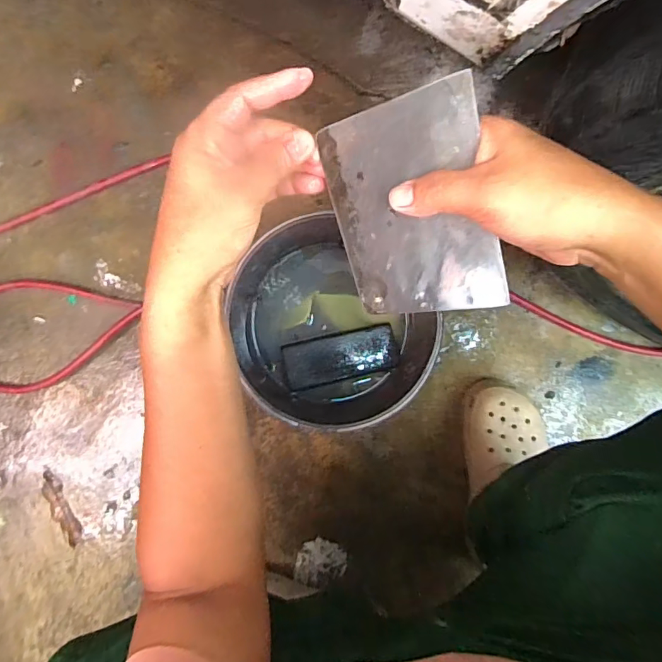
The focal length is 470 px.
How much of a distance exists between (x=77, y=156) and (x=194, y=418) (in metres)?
0.584

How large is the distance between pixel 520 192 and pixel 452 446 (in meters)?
0.541

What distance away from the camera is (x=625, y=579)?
0.323 meters

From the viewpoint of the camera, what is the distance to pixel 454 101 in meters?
0.265

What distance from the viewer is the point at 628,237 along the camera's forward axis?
0.248m

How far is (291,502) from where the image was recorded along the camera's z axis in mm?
723

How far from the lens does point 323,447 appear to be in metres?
0.727

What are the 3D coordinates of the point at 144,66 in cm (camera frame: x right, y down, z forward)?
(-27.9, -39.6, 70.5)

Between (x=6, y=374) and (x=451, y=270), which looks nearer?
(x=451, y=270)

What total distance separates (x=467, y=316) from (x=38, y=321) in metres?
0.649

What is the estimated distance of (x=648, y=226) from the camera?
242 mm

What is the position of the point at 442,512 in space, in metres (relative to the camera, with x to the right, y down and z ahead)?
(0.176, 0.287, 0.746)

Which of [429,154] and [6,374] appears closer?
[429,154]

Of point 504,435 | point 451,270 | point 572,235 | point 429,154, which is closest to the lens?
point 572,235

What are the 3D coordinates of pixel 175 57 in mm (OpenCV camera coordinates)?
(-234, -413, 710)

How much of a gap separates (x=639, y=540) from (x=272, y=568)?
0.550 metres

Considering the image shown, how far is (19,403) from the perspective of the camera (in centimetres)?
71.8

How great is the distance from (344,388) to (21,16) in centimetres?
72.6

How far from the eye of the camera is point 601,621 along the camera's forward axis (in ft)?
1.099

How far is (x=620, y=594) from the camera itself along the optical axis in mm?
326

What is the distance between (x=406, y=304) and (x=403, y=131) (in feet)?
0.368

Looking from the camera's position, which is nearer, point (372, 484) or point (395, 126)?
point (395, 126)

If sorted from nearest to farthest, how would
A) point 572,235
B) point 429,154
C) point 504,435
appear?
point 572,235 < point 429,154 < point 504,435
